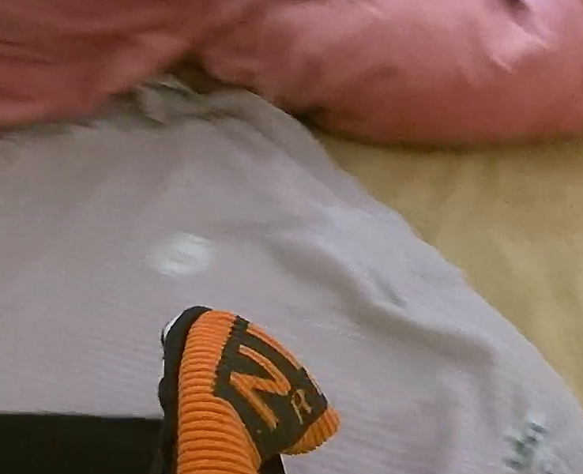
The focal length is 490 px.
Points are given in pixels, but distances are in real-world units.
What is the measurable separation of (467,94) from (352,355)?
0.217 m

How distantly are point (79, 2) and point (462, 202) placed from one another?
1.053ft

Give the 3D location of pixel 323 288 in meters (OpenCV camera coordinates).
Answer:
(0.016, 0.025, 0.239)

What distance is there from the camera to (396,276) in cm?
23.5

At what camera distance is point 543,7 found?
1.060 ft

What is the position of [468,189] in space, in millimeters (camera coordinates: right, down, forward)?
(125, -38, 330)

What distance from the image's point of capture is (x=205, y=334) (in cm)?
12.0

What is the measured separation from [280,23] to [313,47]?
0.135 ft

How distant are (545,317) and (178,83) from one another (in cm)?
35.9

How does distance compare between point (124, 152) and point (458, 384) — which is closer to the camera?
point (458, 384)

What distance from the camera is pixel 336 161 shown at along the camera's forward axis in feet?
1.210

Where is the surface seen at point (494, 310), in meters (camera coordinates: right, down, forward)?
(0.102, 0.032, 0.227)

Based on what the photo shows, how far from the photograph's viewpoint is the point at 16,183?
0.371 meters

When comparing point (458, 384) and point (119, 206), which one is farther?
point (119, 206)

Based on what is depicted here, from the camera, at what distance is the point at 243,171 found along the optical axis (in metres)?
0.346

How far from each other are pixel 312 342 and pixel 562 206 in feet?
0.731

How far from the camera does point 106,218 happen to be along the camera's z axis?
318mm

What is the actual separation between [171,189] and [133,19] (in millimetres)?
163

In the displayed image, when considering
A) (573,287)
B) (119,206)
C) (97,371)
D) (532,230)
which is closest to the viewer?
(97,371)

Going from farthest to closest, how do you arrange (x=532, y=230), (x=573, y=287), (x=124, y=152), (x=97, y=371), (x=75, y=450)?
1. (x=124, y=152)
2. (x=532, y=230)
3. (x=573, y=287)
4. (x=97, y=371)
5. (x=75, y=450)

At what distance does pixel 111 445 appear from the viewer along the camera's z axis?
0.582 feet

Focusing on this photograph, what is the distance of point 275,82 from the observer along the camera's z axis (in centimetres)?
38.1

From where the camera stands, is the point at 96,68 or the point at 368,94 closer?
the point at 368,94
